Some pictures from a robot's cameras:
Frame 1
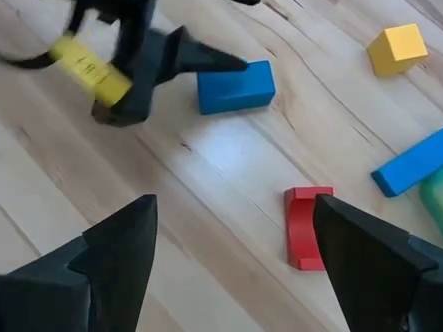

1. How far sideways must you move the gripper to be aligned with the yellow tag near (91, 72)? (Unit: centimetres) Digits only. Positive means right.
-7.0
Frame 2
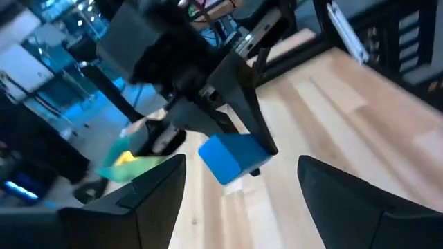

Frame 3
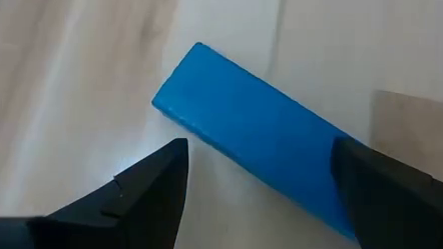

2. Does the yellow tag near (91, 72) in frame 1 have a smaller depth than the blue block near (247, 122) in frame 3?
no
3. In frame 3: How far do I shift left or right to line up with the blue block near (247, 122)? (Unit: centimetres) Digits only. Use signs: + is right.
-0.4
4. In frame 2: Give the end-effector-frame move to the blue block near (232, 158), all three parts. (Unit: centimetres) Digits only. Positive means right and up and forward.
[-0.6, 0.2, 0.4]
